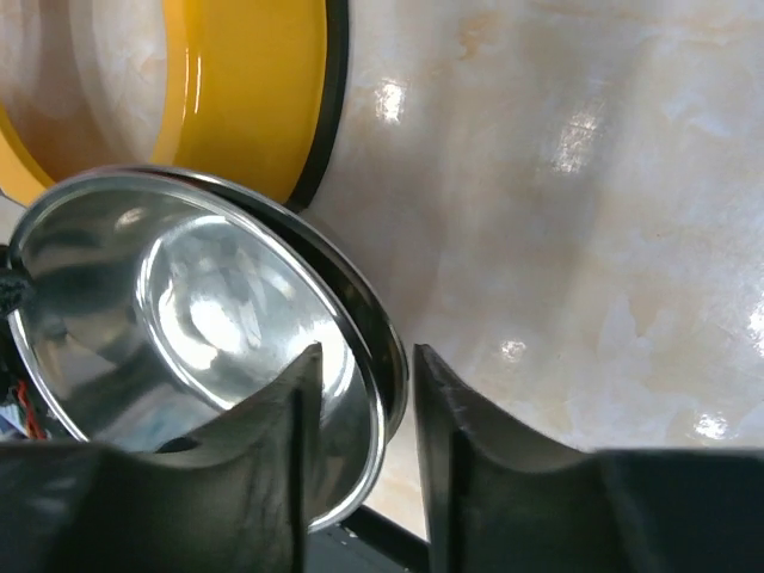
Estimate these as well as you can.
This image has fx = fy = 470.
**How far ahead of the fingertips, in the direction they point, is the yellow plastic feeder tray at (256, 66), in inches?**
About 3.1 inches

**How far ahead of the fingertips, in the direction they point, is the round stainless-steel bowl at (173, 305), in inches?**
About 1.3 inches

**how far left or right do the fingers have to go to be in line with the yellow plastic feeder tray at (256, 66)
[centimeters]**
Left: 3.9 centimeters

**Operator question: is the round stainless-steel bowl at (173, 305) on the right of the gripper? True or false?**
False

